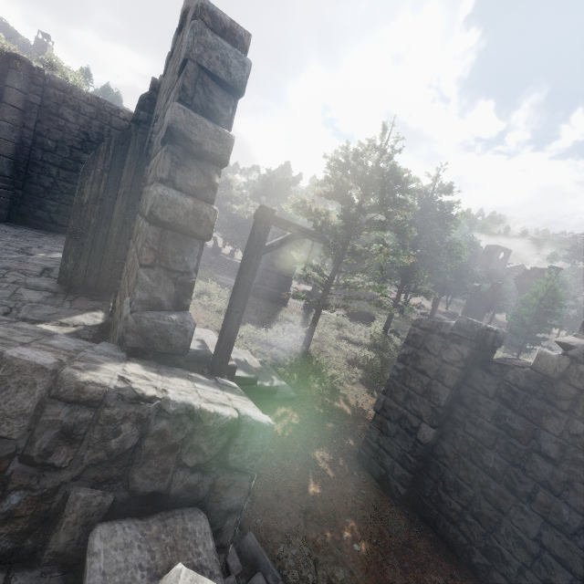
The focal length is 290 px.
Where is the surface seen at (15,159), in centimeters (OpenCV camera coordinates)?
(-1072, -515, 1134)

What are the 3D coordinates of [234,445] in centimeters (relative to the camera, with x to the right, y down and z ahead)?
(-48, 127, 241)

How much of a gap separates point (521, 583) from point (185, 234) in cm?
745

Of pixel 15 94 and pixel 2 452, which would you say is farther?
pixel 15 94

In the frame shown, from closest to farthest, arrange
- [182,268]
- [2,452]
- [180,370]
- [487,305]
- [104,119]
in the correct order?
[2,452]
[180,370]
[182,268]
[104,119]
[487,305]

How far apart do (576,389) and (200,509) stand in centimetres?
571

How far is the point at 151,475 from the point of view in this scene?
7.15 feet

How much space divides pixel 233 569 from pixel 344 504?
2.76 metres

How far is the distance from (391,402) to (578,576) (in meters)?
3.47

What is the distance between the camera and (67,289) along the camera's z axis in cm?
670

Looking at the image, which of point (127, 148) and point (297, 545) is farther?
point (127, 148)

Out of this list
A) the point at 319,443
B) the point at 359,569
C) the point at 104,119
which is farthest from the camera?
the point at 104,119

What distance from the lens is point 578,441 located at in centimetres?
449

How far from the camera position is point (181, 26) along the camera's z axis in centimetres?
520

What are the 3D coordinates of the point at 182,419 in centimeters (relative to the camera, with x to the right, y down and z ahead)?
(-85, 99, 228)

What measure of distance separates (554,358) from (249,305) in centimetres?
1435

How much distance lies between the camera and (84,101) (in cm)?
1207

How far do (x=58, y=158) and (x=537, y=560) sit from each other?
1839cm

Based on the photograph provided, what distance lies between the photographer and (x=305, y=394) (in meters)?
9.18

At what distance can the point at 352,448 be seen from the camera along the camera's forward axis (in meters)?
7.44

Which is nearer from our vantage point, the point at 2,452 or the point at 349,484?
the point at 2,452

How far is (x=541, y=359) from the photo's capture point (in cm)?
496

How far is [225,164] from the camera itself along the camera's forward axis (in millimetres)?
3707
